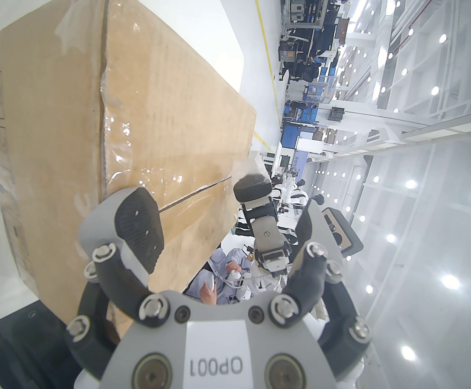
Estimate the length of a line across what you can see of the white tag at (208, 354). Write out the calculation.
Actual span ≈ 1.9 cm
Edge pixels: (185, 354), (250, 354)
Span in pixels = 250 - 185 = 65 px
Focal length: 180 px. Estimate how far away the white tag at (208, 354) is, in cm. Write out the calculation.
Distance from the camera = focal length * actual span / span in pixels = 180 * 1.9 / 65 = 5.3 cm
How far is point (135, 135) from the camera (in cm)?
9.2
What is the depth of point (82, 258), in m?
0.10
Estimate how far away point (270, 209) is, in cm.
27.4
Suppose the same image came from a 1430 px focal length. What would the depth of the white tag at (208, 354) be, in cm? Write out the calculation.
Distance from the camera = focal length * actual span / span in pixels = 1430 * 1.9 / 65 = 41.8 cm
